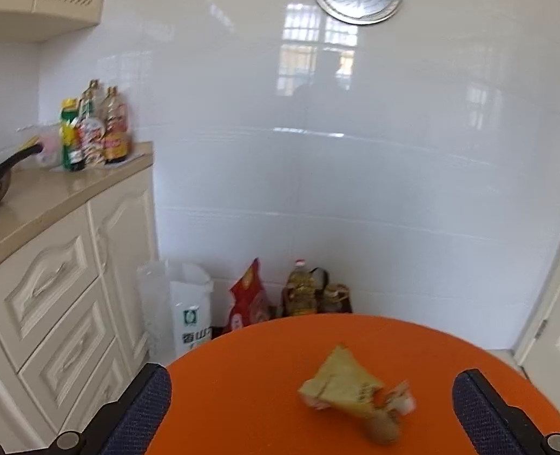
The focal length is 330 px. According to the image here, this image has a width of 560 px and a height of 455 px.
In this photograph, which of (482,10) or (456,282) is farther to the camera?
(456,282)

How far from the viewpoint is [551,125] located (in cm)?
85.7

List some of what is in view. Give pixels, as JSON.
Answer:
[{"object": "small white scrap", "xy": [404, 401]}, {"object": "crumpled yellow wrapper", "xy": [344, 384]}, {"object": "kitchen counter", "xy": [39, 214]}]

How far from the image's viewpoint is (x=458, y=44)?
0.88 meters

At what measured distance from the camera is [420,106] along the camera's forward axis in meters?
0.99

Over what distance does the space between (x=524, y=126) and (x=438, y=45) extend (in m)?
0.40

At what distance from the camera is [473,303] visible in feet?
3.87

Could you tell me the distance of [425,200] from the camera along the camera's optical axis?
1.10m

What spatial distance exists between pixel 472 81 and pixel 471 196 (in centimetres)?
40.8

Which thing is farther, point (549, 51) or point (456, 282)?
point (456, 282)

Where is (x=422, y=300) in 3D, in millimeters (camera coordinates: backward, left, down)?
(-1241, -571, 286)

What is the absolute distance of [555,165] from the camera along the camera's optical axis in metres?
0.90

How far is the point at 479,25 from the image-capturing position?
82.8 cm

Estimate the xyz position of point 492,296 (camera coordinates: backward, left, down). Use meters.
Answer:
(-1.144, -0.856, 0.264)

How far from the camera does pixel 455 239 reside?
111.9cm

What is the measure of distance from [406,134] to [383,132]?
79 mm

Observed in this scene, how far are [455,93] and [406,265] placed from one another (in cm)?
66.2
